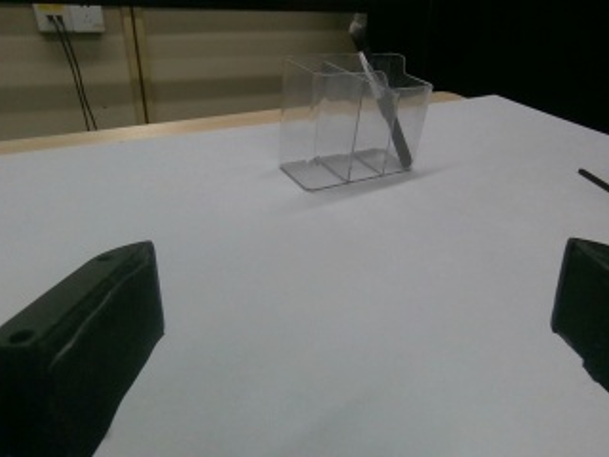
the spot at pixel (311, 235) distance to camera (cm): 31
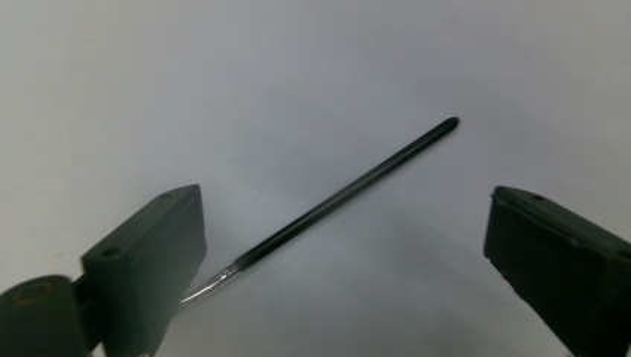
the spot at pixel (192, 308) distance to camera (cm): 14
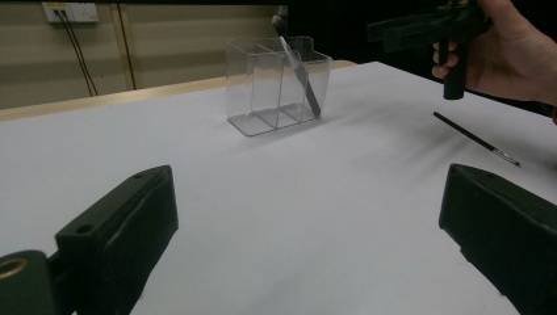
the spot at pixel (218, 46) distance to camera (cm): 159
